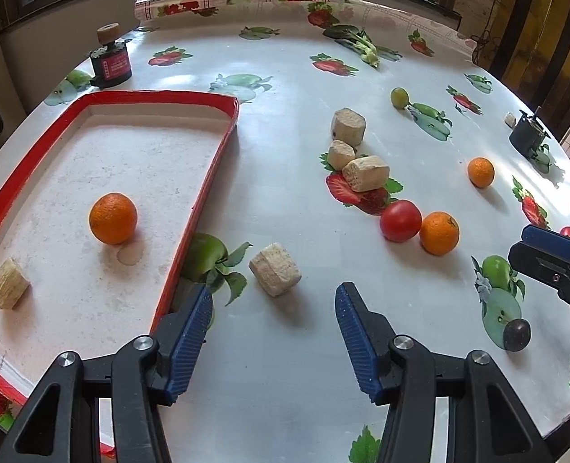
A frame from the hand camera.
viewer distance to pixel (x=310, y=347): 16 cm
